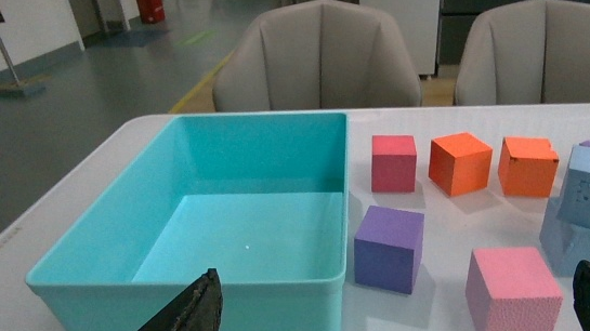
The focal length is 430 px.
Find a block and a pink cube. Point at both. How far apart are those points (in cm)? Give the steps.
Block: pixel (513, 292), depth ≈ 34.9 cm
Pink cube: pixel (393, 168), depth ≈ 57.6 cm
Gap across the image ≈ 12.7 cm
Depth gap = 57.6 - 34.9 = 22.7 cm
Straight-line distance = sqrt(gap across the image^2 + depth gap^2) = sqrt(12.7^2 + 22.7^2) = 26.0 cm
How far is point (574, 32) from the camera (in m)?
1.034
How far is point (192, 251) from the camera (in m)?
0.499
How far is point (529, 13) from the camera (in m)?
1.054
